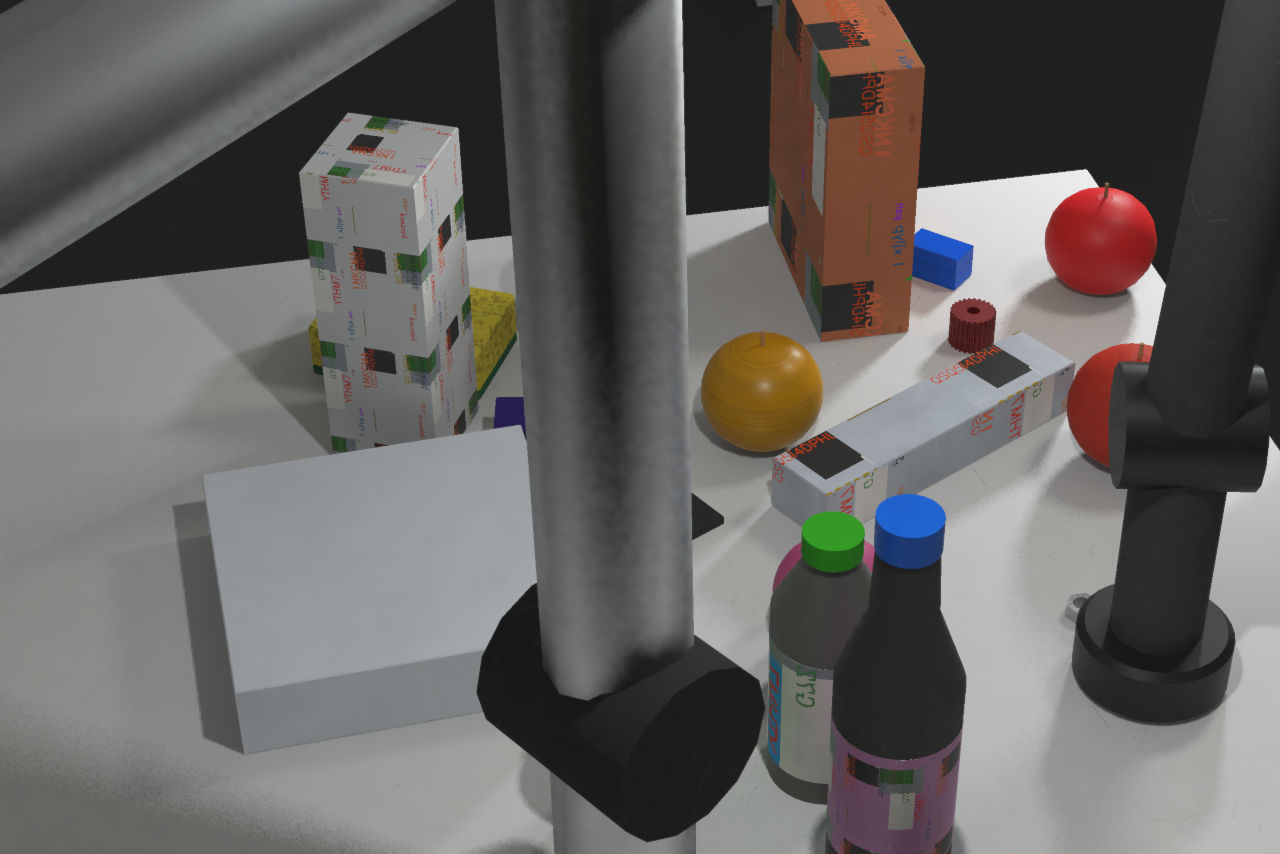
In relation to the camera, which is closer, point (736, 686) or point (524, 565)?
point (736, 686)

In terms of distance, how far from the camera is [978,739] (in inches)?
47.60

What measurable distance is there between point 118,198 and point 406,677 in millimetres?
595

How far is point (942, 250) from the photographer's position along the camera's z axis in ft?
5.066

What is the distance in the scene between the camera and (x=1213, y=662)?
120.3 centimetres

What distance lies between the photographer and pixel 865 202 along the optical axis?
1445mm

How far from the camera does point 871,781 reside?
1.049 metres

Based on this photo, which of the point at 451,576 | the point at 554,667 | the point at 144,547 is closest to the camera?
the point at 554,667

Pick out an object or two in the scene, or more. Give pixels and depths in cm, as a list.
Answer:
- box (845, 161): 142.5 cm
- block (941, 259): 154.1 cm

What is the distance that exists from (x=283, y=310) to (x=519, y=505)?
0.320 metres

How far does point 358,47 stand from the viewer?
0.678m

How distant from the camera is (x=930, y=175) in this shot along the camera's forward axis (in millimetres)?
3478

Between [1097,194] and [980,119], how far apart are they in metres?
2.133

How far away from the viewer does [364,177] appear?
1285mm

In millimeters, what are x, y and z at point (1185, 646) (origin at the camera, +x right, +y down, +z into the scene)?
(284, 114, 1206)

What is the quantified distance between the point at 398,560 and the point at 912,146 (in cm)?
42.0

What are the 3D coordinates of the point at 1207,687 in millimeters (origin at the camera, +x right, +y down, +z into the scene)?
(295, 135, 1205)

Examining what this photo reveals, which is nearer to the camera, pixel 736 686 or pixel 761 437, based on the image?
pixel 736 686
